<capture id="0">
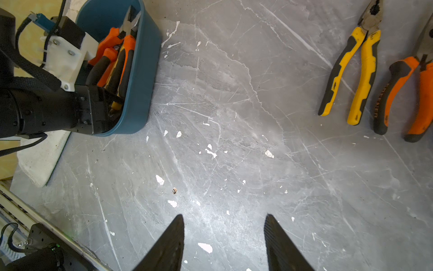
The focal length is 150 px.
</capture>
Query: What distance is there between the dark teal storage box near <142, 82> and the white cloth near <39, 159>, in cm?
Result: About 33.9 cm.
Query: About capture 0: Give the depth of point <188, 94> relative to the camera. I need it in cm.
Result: That's 29.0 cm.
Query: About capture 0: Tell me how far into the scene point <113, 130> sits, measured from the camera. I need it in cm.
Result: It's 23.8 cm away.
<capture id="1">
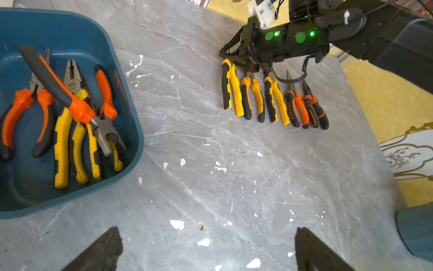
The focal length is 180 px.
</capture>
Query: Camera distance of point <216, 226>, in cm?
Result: Point <216, 226> sits about 28.3 cm away.
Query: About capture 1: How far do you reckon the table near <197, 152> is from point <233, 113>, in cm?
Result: Looks like 12.4 cm.
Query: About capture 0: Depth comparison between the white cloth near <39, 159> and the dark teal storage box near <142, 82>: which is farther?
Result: I'd go with the white cloth.
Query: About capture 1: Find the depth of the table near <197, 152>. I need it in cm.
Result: 31.9 cm.
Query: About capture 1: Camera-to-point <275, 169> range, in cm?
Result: It's about 37.9 cm away.
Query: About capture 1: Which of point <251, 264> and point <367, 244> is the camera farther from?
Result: My answer is point <367, 244>.
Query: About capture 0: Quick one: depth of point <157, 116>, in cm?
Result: That's 30.3 cm.
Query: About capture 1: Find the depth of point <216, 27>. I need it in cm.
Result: I'd estimate 49.0 cm.
